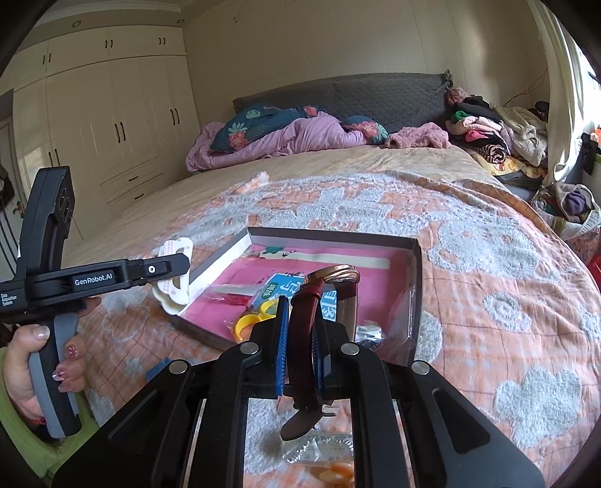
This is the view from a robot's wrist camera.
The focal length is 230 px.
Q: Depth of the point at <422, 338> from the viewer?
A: approx. 8.0 inches
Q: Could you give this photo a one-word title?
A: Bedroom
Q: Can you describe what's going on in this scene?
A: A black gripper is holding a brown strap with a metal buckle over an open, pink-bottomed box on a bed. The bed has a patterned peach and pale blue cover, with rumpled bedding and a pile of clothes farther back. Tall cream cupboards line the left side, and a hand holds a device marked GenRobot.
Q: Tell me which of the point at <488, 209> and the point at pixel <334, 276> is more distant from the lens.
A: the point at <488, 209>
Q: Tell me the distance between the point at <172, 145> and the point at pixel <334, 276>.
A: approx. 112.9 inches
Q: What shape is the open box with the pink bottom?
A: It is rectangular.
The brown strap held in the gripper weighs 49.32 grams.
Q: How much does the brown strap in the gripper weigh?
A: 49.32 grams
